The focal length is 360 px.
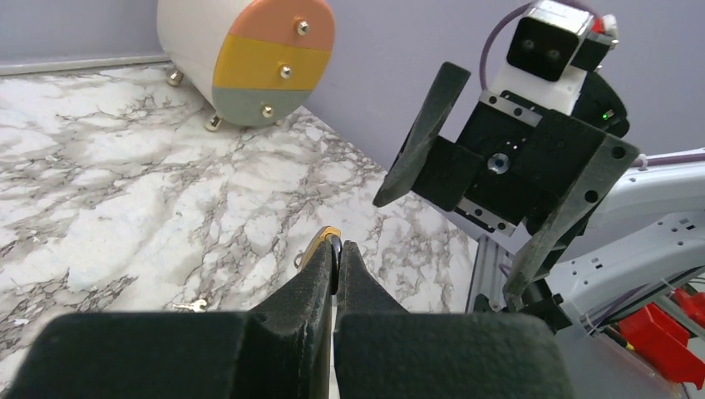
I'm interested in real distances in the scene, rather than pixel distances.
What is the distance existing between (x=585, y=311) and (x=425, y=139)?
37.4cm

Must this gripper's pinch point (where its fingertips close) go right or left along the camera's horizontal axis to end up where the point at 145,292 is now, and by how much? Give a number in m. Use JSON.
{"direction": "left", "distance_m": 0.207}

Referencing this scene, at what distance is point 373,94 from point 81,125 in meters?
0.534

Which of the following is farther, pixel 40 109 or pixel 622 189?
pixel 40 109

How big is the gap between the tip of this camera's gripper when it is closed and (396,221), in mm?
558

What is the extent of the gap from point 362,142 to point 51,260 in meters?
0.628

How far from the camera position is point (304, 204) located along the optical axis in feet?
1.945

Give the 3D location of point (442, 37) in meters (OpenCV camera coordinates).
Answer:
(0.169, -0.323, 0.697)

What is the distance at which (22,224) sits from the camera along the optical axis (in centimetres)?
34.9

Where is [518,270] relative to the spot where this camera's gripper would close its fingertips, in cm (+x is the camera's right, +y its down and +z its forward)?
(9.9, 1.9, 5.3)

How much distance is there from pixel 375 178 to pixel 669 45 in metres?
0.542

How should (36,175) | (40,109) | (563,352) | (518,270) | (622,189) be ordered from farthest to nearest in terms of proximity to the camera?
(563,352)
(40,109)
(36,175)
(622,189)
(518,270)

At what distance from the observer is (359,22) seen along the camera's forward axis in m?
0.741

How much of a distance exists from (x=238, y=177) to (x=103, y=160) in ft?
0.568

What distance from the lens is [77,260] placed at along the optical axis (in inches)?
13.84

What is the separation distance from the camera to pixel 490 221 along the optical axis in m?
0.278

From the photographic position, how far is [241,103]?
0.577m

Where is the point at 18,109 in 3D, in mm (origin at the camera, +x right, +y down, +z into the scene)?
(-414, -116, 438)

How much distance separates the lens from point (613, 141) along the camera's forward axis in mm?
220

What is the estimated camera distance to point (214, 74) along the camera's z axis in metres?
0.508

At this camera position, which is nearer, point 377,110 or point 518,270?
point 518,270

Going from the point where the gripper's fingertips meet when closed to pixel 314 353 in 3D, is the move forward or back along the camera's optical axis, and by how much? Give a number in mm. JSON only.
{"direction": "back", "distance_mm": 95}

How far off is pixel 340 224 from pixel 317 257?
48.5 centimetres

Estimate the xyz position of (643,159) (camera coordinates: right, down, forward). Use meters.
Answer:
(0.293, -0.045, 0.364)

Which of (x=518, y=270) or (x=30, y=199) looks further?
(x=30, y=199)

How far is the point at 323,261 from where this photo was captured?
0.384ft

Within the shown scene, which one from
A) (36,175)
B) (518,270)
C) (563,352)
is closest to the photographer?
(518,270)
